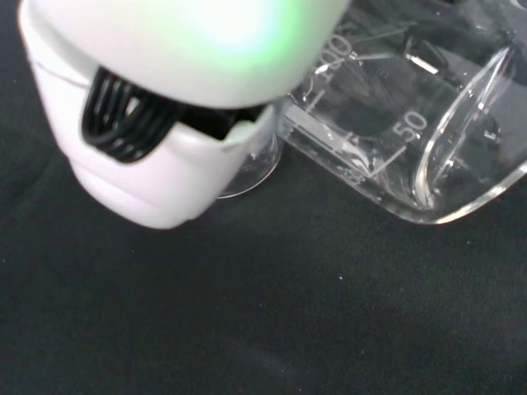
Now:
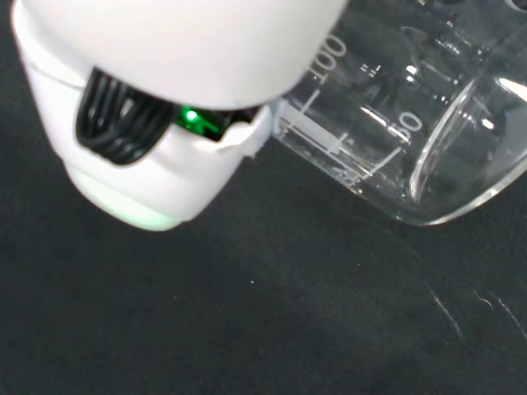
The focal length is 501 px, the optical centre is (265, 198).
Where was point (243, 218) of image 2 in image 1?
[323, 224]
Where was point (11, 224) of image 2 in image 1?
[106, 267]
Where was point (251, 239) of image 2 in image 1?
[335, 245]
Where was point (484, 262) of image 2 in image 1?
out of view
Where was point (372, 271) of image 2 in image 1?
[489, 258]
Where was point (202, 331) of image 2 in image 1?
[295, 349]
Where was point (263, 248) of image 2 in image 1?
[349, 252]
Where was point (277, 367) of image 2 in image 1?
[387, 383]
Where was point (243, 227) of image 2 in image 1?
[324, 234]
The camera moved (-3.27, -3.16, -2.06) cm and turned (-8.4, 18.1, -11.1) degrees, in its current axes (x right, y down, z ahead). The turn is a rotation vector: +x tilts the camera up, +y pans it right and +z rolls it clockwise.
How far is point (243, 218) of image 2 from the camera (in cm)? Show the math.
Same point in image 1: (323, 224)
Lens distortion: small
Without the rotation = (323, 224) rotated by (8.4, -18.1, 11.1) degrees = (165, 145)
Shift in x = 165 - 243 = -78 px
Pixels from centre = 165 - 265 = -100 px
Depth = (focal length · move right - pixels from centre · move ahead) / shift = (501 · (-3.27) - (-100) · (-2.06)) / (-78) = (-1638.27 - 206) / (-78) = -1844.27 / (-78) = 23.6 cm
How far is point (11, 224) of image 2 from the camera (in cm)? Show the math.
Same point in image 1: (106, 267)
Lens distortion: small
Without the rotation = (106, 267) rotated by (8.4, -18.1, 11.1) degrees = (-98, 144)
Shift in x = -98 - 11 = -109 px
Pixels from centre = -98 - 265 = -363 px
Depth = (focal length · move right - pixels from centre · move ahead) / shift = (501 · (-3.27) - (-363) · (-2.06)) / (-109) = (-1638.27 - 747.78) / (-109) = -2386.05 / (-109) = 21.9 cm
